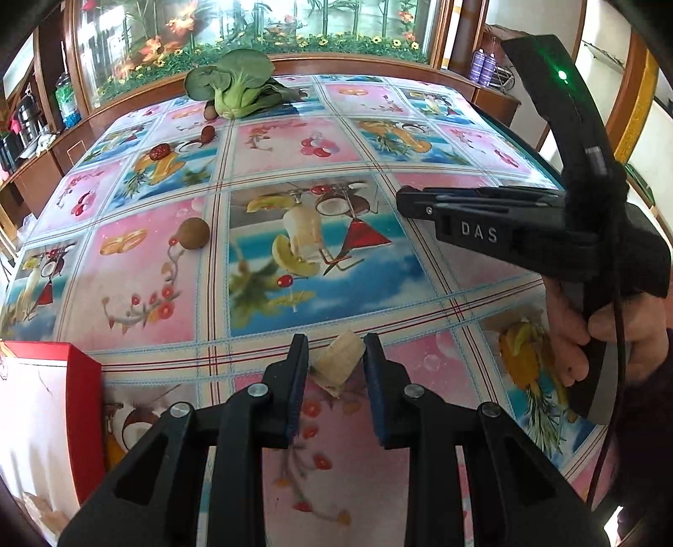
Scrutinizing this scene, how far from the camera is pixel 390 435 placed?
0.06 meters

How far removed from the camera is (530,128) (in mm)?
970

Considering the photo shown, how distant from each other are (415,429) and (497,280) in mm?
143

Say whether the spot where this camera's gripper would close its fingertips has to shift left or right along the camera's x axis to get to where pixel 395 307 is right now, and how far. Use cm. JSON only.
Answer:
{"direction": "right", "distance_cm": 3.5}

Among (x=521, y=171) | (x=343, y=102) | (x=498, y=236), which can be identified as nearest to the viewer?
(x=498, y=236)

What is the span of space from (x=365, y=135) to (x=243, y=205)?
174mm

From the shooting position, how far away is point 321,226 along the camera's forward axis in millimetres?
176

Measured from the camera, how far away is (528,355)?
12.9 centimetres

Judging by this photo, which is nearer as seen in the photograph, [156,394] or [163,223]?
[156,394]

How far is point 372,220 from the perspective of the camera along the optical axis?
0.18m

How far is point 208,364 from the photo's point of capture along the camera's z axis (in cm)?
11.8

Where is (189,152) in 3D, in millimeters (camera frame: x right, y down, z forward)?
(-163, -142, 235)

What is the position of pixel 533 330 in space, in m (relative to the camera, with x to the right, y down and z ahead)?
(0.141, 0.037, 0.140)

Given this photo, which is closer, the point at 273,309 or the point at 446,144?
the point at 273,309

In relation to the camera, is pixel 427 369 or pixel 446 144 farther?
pixel 446 144

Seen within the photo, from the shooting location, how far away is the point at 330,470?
9.3cm

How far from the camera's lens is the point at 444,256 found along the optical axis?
0.559ft

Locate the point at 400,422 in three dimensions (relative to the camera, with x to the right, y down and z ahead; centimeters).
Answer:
(2.0, 4.4, 6.8)

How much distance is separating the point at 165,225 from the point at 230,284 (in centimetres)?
8.7

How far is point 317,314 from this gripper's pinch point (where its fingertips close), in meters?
0.02

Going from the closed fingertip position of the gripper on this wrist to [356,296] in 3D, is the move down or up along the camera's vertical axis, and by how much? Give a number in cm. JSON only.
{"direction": "up", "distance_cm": 2.4}

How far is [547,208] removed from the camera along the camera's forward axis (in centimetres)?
8.7

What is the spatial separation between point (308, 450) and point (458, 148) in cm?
35.2

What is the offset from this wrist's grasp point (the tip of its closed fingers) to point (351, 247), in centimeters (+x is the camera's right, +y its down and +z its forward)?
(1.2, -5.4, 3.7)

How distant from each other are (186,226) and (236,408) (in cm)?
12.6

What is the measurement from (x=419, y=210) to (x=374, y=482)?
157 mm

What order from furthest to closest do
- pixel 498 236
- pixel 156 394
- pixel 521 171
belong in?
pixel 521 171, pixel 156 394, pixel 498 236
